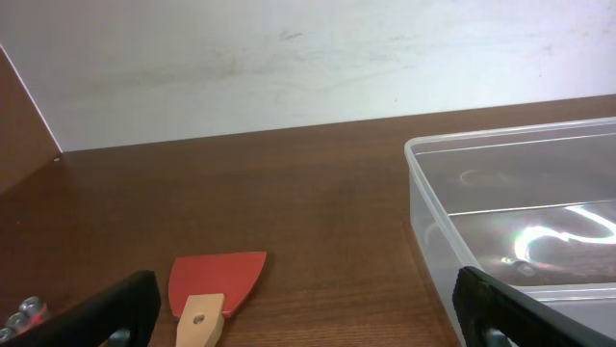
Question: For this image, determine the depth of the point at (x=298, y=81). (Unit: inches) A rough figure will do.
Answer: 23 inches

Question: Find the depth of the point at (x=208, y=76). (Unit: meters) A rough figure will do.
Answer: 0.57 meters

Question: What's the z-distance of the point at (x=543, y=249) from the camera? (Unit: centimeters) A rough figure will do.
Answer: 30 centimeters

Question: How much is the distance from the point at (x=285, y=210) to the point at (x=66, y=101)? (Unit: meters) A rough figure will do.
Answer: 0.51 meters

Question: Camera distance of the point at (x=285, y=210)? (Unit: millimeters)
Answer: 400 millimeters

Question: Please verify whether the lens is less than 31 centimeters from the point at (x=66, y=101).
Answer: no

